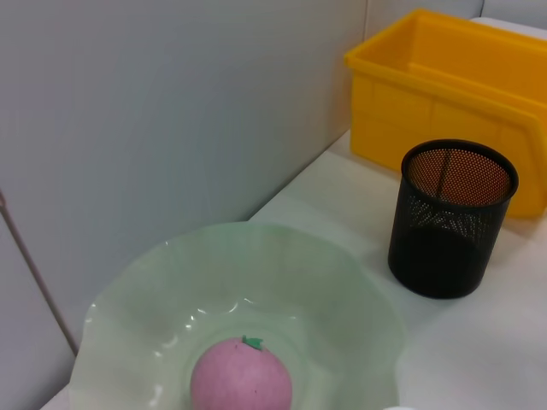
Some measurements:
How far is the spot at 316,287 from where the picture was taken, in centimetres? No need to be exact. 41 centimetres
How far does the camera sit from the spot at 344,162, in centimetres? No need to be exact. 58 centimetres
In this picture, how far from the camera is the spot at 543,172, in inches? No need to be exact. 17 inches
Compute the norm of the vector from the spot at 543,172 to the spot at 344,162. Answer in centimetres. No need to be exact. 20 centimetres
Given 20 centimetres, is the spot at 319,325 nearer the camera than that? Nope
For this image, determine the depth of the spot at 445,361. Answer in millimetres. 391 millimetres
